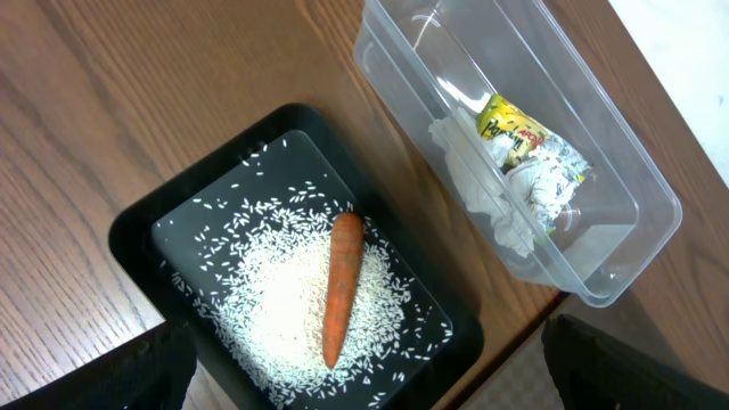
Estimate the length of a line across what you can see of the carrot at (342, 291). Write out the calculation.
Physical span ~ 12.5 cm
Endpoints: (336, 361), (349, 213)
Span in the image = sqrt((349 - 336)**2 + (361 - 213)**2) = 149 px
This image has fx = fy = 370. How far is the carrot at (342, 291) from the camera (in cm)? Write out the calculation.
Distance from the camera = focal length * physical span / span in the image = 370 * 12.5 / 149 = 31.0 cm
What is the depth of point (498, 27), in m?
0.343
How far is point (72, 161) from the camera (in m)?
0.296
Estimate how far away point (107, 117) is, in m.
0.305
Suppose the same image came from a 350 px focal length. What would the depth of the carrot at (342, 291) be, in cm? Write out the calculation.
Distance from the camera = focal length * physical span / span in the image = 350 * 12.5 / 149 = 29.4 cm
